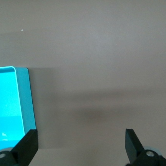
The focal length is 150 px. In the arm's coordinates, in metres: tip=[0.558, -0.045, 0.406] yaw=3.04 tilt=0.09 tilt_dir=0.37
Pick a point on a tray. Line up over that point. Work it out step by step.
Tray: at (25, 93)
Where the gripper would land: (97, 77)
Offset right in the picture ≈ -0.264 m
Offset up in the picture ≈ -0.047 m
Picture right, in the arm's axes = (cos(yaw), sin(yaw)) = (cos(3.04), sin(3.04)) = (-0.995, 0.101)
Picture up, in the arm's axes = (-sin(yaw), cos(yaw)) = (-0.101, -0.995)
Move = offset right × picture right + offset up × picture up = -0.264 × (-0.995, 0.101) + (-0.047) × (-0.101, -0.995) = (0.267, 0.020) m
Goal = tip + move = (0.558, -0.045) + (0.267, 0.020) = (0.825, -0.025) m
Distance to move = √(0.267² + 0.020²) = 0.268 m
Lined up already (within 0.02 m)? 0.268 ≥ 0.02, so no
